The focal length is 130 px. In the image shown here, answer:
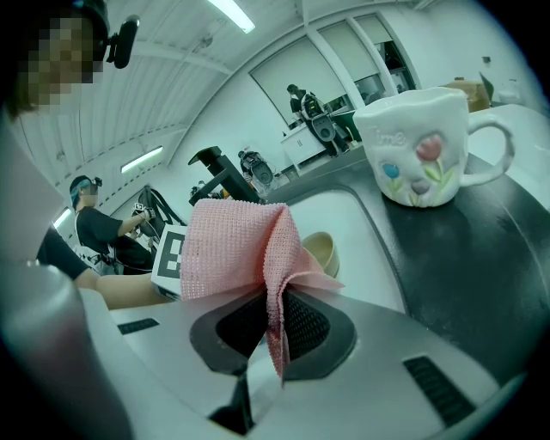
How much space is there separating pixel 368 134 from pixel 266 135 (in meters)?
3.439

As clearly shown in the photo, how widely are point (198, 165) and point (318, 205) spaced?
4.432 meters

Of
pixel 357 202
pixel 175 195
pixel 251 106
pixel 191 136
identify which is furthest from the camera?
pixel 175 195

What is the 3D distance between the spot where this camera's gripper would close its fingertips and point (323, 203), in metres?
0.147

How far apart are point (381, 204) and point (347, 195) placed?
0.057m

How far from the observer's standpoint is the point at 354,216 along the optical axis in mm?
141

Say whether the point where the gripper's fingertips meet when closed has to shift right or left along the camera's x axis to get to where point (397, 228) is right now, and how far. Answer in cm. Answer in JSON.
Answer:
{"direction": "right", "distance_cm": 11.5}

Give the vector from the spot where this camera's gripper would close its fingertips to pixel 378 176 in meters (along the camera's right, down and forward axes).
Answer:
(0.113, -0.096, 0.004)

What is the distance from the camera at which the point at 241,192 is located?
29.2 centimetres

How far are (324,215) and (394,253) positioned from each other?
10.9 centimetres

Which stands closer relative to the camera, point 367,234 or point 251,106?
point 367,234

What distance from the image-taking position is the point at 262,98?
7.797ft

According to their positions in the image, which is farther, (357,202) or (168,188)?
(168,188)

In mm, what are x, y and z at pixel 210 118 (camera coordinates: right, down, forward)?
(-1710, -2622, 2688)

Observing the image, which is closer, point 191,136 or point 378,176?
point 378,176

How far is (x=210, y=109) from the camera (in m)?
2.552

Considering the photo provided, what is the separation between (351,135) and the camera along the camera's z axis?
6.533ft

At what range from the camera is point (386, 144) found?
0.073 m

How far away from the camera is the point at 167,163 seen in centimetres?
343.6

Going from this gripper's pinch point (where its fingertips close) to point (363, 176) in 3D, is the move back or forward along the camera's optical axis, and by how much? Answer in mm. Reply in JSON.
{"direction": "forward", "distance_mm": 62}

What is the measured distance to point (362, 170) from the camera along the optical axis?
7.12 inches

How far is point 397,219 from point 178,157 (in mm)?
5034

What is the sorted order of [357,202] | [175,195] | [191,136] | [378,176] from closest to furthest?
1. [378,176]
2. [357,202]
3. [191,136]
4. [175,195]

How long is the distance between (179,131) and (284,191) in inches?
158.83

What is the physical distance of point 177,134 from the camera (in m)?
2.832

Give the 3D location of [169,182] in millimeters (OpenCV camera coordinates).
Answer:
(-3590, -1200, 3573)

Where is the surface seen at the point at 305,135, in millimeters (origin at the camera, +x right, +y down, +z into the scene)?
(589, -1674, 2330)
